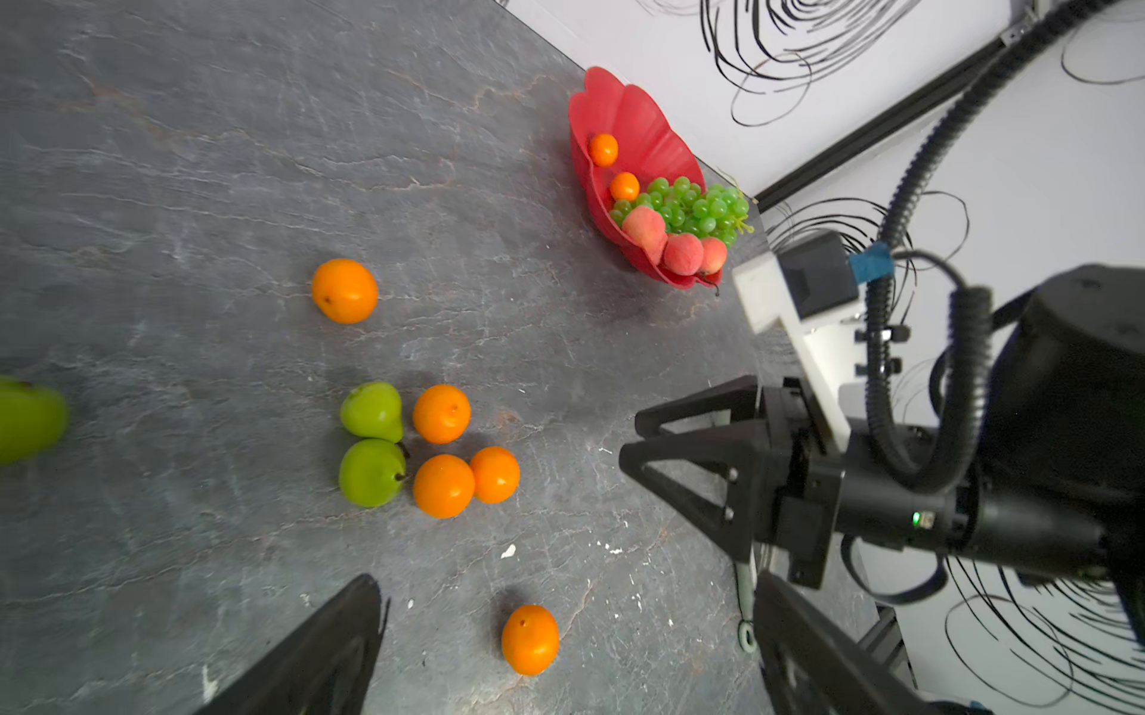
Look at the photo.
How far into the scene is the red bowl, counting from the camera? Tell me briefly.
46.5 centimetres or so.
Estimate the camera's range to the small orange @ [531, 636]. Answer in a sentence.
The depth is 22.5 centimetres.
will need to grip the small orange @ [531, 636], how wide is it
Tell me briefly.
roughly 3.2 centimetres
